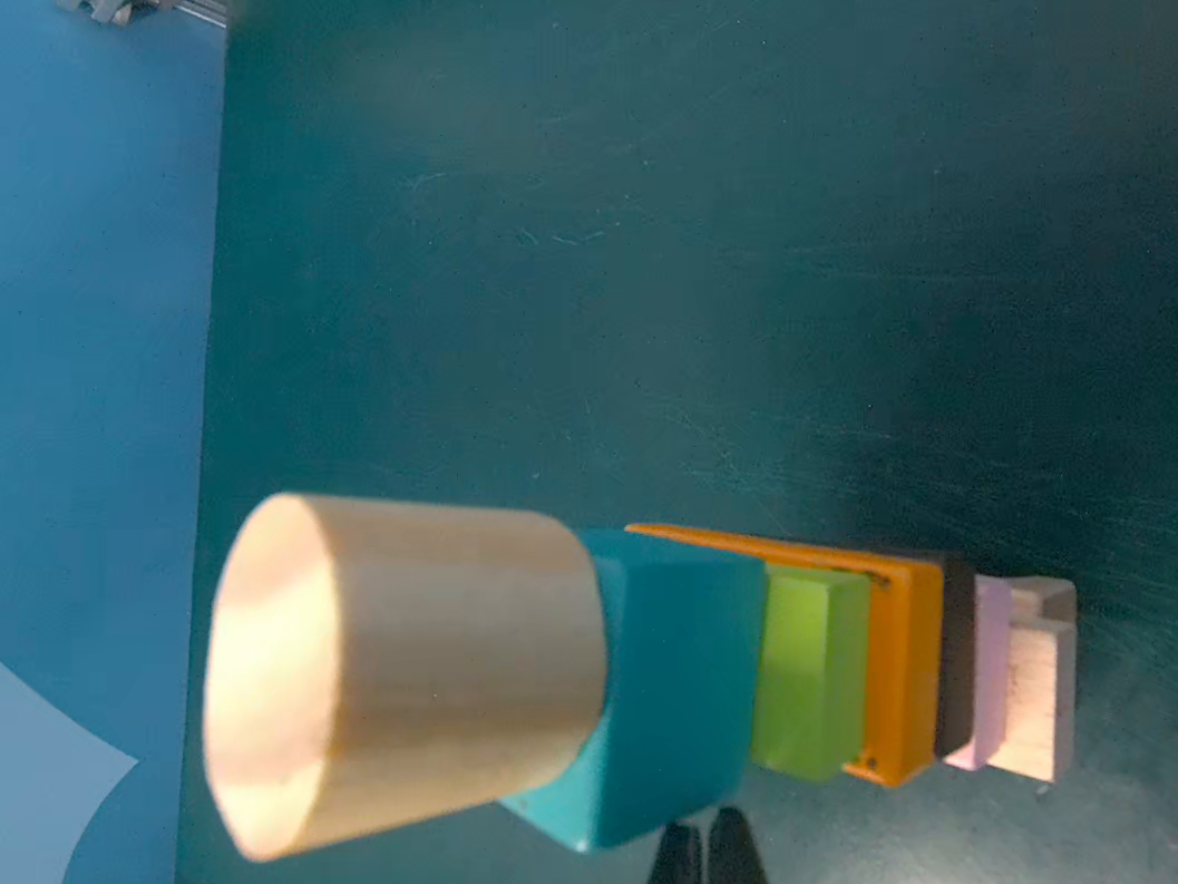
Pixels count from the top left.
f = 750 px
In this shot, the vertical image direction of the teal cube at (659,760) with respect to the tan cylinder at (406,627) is down.
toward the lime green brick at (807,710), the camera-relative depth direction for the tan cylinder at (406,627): farther
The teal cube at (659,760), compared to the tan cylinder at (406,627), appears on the right side in the image.
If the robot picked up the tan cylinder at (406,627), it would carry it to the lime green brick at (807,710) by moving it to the right in the frame.
